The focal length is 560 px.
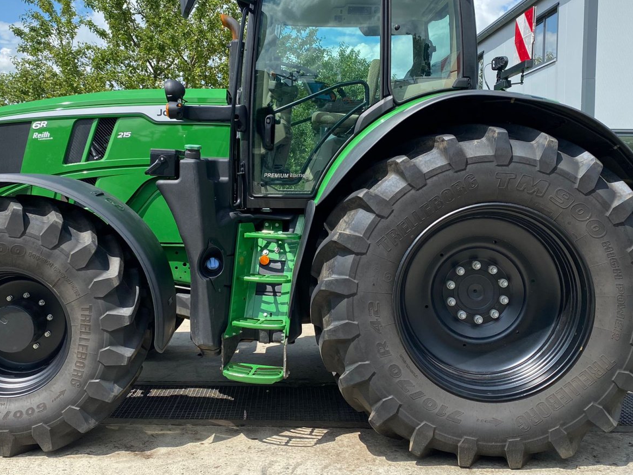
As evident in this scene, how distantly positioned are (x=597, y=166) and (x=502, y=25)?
45.5 feet

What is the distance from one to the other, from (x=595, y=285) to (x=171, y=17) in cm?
926

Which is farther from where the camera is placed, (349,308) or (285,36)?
(285,36)

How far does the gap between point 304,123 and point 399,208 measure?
2.87ft

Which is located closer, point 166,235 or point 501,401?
point 501,401

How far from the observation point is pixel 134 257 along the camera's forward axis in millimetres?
2909

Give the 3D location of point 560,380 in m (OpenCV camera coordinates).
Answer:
(1.15, 0.67, 2.74)

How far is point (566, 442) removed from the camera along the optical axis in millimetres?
2699

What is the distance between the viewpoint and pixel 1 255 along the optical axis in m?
2.68

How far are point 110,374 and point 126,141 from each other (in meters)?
1.46

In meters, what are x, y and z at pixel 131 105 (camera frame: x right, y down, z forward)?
(-1.16, -0.83, 3.41)

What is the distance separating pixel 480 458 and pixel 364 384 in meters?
0.70

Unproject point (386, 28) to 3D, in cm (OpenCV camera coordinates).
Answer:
(39, -117, 310)

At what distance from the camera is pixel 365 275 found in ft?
8.56

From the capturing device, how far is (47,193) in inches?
113

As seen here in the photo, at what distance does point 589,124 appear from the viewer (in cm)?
281

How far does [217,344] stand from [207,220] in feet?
2.15

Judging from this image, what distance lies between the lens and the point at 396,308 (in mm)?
2677

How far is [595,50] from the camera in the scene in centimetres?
1060

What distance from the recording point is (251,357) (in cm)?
426
